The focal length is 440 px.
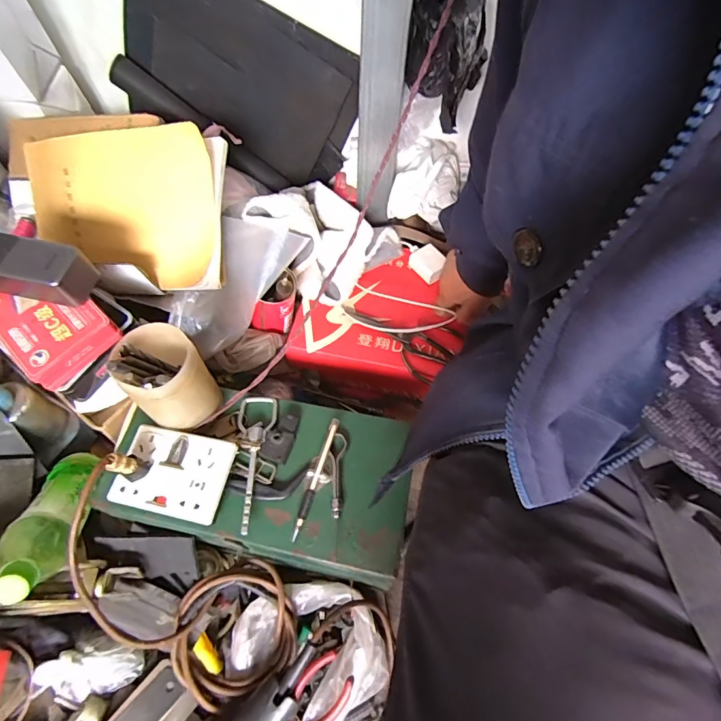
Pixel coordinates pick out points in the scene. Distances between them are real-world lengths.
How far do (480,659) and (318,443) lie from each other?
322mm

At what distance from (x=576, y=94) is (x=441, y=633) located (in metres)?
0.23

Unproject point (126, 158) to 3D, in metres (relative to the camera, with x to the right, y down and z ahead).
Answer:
(-0.294, -0.254, 0.530)

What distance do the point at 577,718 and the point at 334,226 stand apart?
0.60 metres

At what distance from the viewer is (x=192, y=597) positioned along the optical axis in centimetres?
46.1

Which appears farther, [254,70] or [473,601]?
[254,70]

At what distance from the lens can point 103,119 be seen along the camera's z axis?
55.2 cm

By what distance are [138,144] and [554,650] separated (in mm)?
625

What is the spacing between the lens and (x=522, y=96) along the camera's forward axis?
6.71 inches

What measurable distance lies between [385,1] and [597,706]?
1.911 ft

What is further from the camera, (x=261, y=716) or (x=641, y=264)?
(x=261, y=716)

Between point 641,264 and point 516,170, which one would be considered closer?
point 641,264

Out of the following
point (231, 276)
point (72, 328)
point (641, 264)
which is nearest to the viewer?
point (641, 264)

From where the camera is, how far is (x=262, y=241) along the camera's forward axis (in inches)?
22.86

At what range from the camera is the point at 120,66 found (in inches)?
22.89

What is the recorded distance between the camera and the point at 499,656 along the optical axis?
0.19 metres

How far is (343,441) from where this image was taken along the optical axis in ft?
1.60

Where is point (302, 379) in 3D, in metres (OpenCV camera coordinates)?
(-0.089, 0.027, 0.656)

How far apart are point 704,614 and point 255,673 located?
1.357 feet

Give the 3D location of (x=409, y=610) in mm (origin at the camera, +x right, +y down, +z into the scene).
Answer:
(24, 123, 220)

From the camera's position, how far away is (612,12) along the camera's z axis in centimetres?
13.4

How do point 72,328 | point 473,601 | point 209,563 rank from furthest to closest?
point 209,563, point 72,328, point 473,601

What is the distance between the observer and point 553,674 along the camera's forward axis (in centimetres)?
17.7
